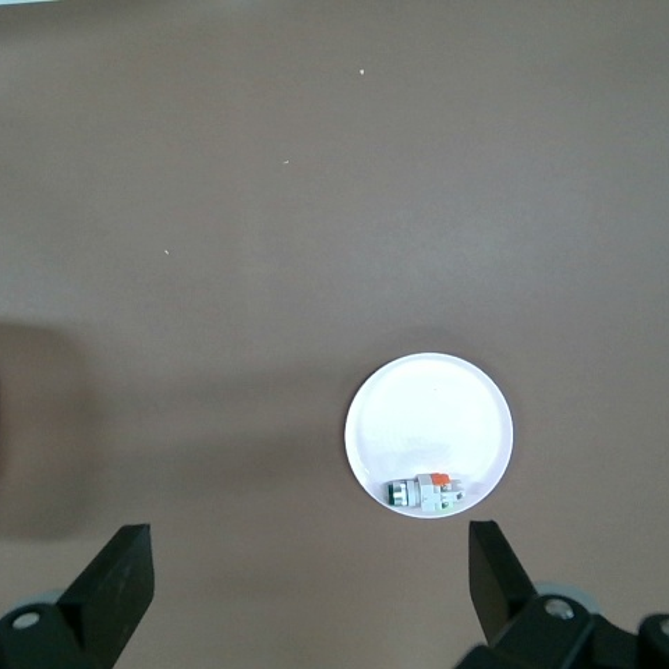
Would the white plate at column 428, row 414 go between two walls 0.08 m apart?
no
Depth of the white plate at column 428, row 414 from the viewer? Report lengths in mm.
roughly 606 mm
